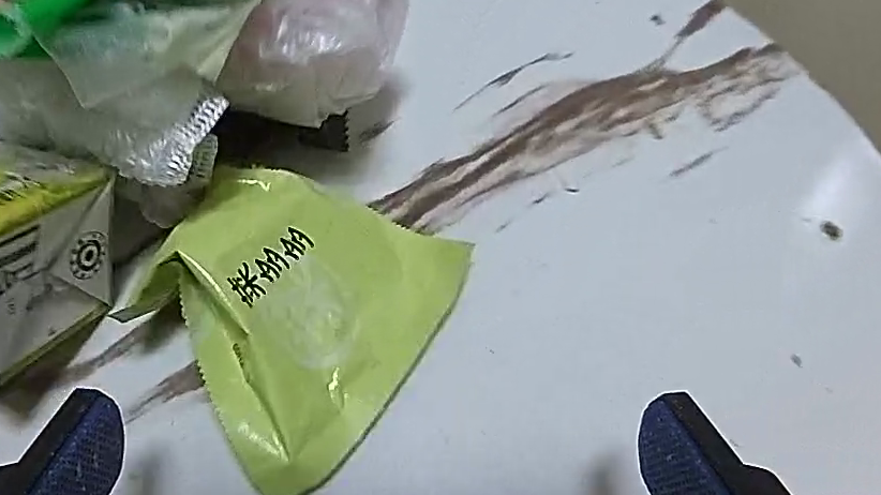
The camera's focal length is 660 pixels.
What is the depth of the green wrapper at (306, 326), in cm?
15.1
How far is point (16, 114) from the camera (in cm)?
13.9
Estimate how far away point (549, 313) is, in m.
0.17
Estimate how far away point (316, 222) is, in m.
0.16
